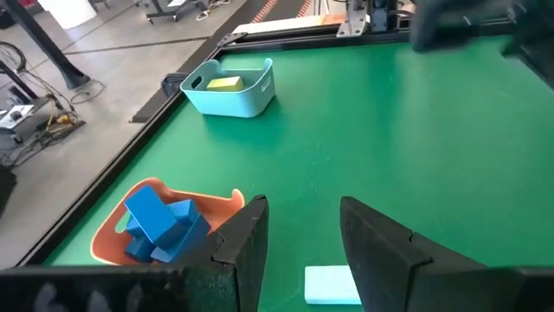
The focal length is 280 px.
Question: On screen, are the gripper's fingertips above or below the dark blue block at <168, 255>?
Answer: Above.

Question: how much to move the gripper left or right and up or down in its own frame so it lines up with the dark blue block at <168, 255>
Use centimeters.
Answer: Left by 12.4 cm, then down by 13.4 cm.

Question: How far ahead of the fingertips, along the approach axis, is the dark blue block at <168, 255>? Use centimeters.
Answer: About 13.7 cm.

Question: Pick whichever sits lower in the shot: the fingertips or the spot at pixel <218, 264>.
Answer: The spot at pixel <218, 264>.

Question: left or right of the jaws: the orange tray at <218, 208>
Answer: Left.

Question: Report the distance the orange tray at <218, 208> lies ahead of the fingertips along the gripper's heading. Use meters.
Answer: About 0.187 m.

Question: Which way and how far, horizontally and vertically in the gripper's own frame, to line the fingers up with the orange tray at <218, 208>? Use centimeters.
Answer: Left by 8.1 cm, then down by 10.8 cm.

